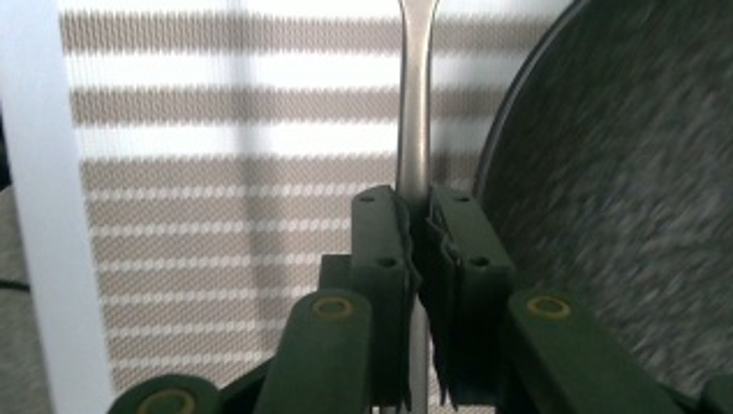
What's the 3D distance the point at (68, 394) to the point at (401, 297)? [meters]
0.170 m.
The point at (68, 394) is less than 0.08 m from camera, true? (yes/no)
No.
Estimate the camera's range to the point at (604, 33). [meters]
0.155 m.
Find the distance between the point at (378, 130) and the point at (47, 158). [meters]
0.110 m.
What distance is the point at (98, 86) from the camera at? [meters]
0.158 m.
